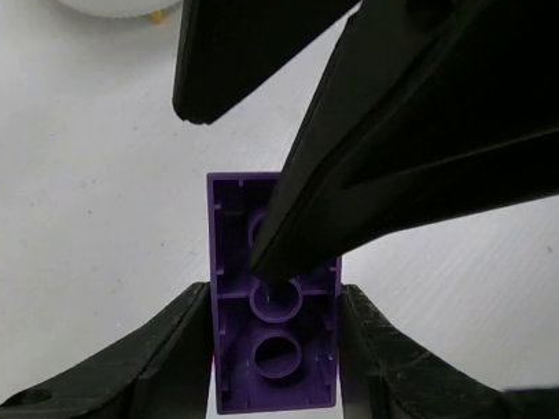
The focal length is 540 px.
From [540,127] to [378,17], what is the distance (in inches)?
1.44

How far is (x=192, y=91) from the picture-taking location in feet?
0.485

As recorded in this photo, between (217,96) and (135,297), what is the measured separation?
0.682 ft

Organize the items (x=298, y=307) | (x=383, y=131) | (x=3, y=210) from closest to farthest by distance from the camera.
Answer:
(x=383, y=131) → (x=298, y=307) → (x=3, y=210)

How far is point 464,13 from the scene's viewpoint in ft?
0.196

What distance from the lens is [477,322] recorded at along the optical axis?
0.316m

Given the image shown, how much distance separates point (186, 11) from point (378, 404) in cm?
10.3

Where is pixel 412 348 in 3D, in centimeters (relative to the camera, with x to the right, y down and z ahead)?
(2.4, 2.5, 9.5)

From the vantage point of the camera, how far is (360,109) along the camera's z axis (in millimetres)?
78

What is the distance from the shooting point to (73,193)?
35.3 centimetres

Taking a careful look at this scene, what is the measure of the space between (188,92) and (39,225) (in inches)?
9.49

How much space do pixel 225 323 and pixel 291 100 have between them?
10.08 inches

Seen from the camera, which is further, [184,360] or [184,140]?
[184,140]

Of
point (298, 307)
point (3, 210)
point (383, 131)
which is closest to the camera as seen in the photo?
point (383, 131)

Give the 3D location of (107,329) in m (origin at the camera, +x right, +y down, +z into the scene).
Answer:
(-0.104, 0.072, 0.323)

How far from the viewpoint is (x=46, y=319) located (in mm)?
326

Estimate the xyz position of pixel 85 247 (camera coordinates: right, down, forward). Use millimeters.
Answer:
(-122, 24, 341)

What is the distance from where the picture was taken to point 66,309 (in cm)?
32.8

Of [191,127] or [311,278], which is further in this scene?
[191,127]

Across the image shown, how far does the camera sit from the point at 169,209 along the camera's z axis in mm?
347

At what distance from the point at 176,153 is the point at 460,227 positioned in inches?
7.50

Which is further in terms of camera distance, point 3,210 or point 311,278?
point 3,210

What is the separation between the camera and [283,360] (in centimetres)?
13.6
